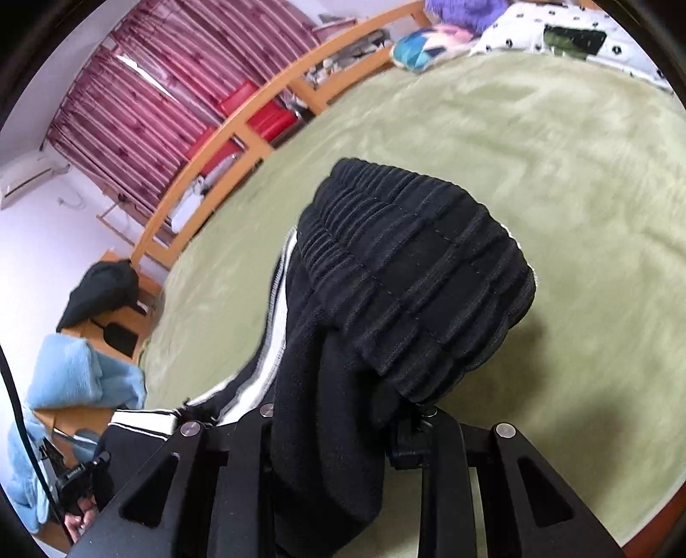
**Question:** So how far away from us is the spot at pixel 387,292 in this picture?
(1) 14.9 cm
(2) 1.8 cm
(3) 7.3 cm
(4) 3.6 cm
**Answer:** (3)

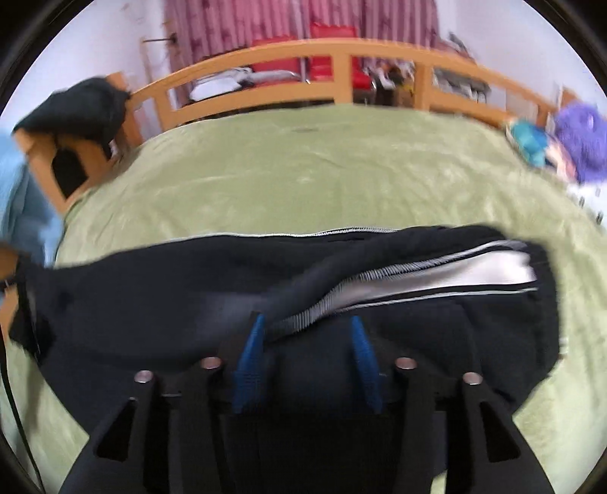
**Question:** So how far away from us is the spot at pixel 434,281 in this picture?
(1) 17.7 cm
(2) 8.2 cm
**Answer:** (1)

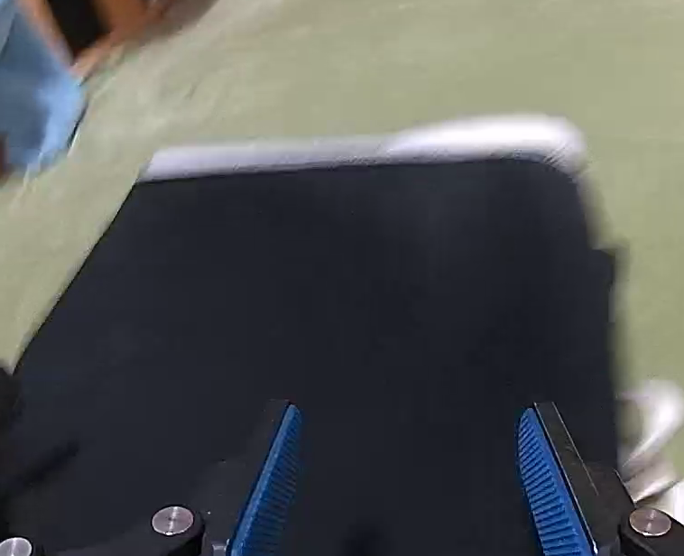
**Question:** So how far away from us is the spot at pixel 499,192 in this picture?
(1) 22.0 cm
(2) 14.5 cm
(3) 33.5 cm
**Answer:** (1)

